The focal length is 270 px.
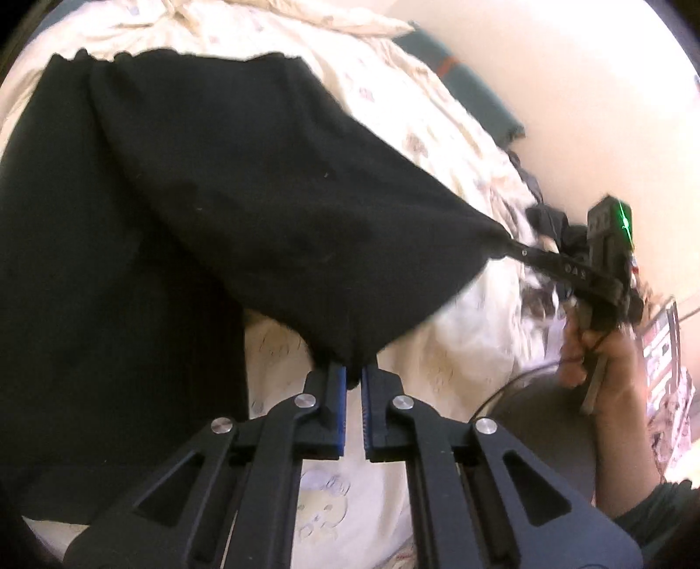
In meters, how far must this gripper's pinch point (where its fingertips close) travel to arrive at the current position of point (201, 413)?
0.124

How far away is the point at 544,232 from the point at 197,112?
895 millimetres

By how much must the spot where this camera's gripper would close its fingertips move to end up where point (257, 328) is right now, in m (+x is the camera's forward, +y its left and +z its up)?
(0.081, 0.075, -0.005)

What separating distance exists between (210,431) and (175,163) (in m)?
0.220

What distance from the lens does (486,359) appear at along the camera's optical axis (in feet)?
0.909

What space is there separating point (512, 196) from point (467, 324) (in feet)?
2.040

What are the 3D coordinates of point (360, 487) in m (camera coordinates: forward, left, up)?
(0.189, -0.011, -0.183)

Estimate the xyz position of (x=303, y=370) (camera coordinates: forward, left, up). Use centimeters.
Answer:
(21.7, 3.8, -7.6)

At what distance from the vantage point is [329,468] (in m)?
0.189

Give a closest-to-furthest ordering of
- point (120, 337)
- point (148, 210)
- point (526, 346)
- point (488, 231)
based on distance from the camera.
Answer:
point (120, 337) < point (148, 210) < point (488, 231) < point (526, 346)

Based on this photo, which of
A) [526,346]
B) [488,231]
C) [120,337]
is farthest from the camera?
[526,346]

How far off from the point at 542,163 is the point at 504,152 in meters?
0.233

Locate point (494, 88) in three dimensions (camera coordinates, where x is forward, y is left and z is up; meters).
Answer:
(0.846, -0.650, 0.861)

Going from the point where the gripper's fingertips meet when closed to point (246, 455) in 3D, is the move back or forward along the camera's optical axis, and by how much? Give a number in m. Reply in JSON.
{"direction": "back", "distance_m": 0.063}

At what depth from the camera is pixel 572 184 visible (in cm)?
74.3

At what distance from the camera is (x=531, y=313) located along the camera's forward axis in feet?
1.433

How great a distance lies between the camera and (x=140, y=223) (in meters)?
0.172

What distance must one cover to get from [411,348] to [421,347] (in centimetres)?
1.3

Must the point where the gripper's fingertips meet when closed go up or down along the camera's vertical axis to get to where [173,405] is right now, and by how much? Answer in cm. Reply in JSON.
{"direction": "down", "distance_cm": 5.4}

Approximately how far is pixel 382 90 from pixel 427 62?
2.432 feet

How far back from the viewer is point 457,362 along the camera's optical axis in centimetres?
27.7

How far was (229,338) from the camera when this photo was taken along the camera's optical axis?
0.190 m

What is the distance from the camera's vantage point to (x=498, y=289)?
389 millimetres

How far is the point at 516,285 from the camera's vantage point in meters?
0.430

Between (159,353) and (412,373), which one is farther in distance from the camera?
(412,373)

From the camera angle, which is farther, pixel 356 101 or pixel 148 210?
pixel 356 101
